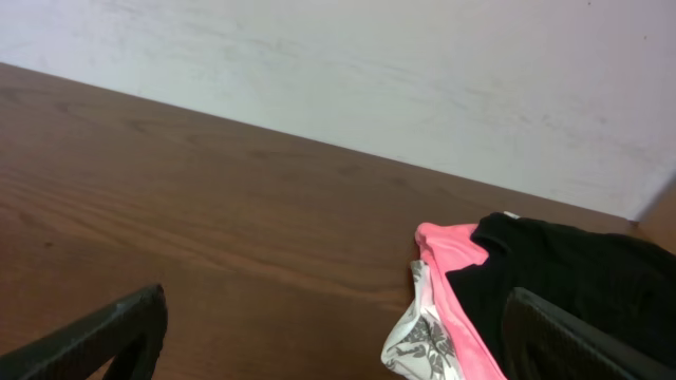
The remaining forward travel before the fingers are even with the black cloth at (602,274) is 222 mm.
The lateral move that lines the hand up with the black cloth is 285 mm to the right.
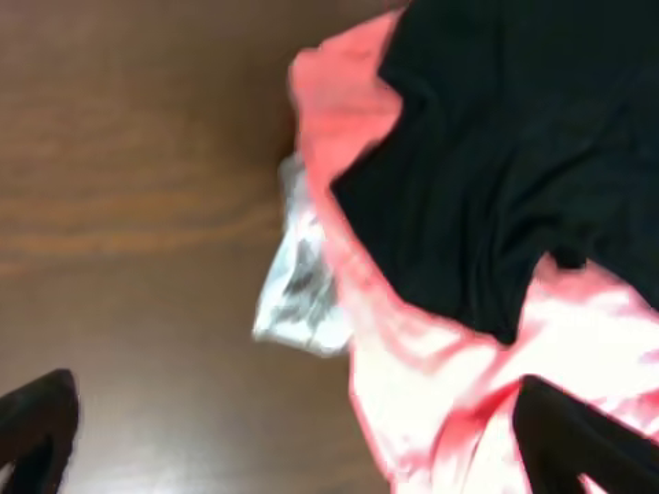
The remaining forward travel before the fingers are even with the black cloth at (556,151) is 247 mm.
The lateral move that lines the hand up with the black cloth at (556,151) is 186 mm to the right.
